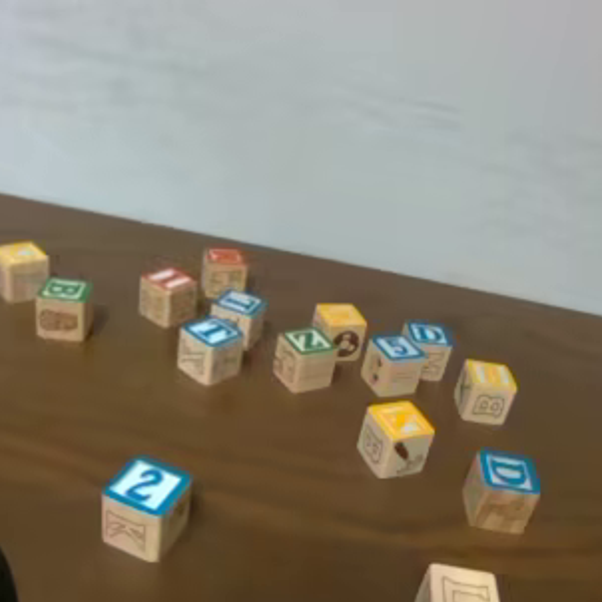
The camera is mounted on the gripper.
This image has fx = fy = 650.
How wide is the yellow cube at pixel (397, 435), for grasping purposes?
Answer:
Around 4.1 cm.
